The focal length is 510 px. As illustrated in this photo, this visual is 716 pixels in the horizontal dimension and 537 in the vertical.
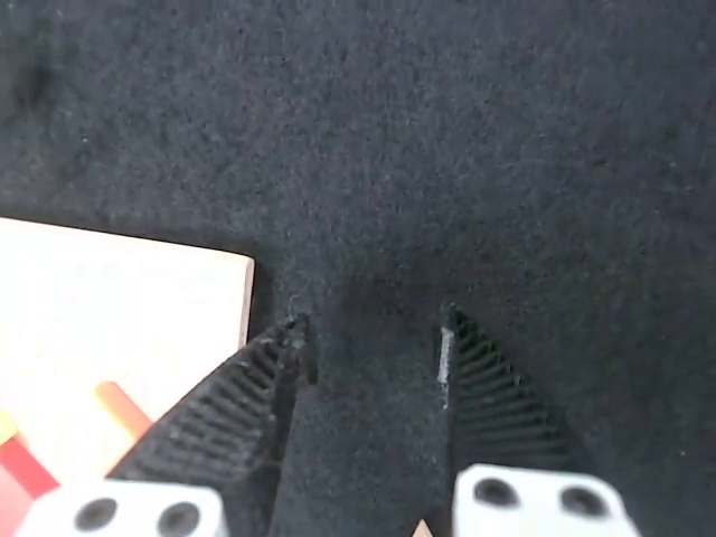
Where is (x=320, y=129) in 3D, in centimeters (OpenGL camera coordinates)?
(-0.7, 3.1, -12.1)

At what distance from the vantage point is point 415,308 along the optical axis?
0.429 ft

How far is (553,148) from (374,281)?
5.4 cm

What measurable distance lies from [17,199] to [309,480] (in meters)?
0.105

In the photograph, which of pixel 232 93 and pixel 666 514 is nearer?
pixel 232 93

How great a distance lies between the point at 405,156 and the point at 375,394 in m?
0.063

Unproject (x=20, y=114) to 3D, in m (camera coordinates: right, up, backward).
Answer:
(-0.079, 0.035, -0.121)

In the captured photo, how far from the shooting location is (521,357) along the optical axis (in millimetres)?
133

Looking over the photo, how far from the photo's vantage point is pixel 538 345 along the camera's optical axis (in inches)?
5.22

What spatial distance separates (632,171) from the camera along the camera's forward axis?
0.123 m

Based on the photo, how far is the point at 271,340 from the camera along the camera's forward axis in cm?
11.5

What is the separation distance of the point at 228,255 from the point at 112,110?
0.142 feet

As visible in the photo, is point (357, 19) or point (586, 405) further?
point (586, 405)

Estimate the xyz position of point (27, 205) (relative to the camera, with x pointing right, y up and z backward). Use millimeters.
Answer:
(-80, 14, -126)

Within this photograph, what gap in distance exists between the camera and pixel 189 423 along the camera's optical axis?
0.091 metres

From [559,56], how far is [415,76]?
3.3cm

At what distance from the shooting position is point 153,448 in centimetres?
8.6

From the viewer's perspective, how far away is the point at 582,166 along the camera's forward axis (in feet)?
0.402

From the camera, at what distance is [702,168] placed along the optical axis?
0.402ft

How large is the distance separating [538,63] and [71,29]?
10.8cm
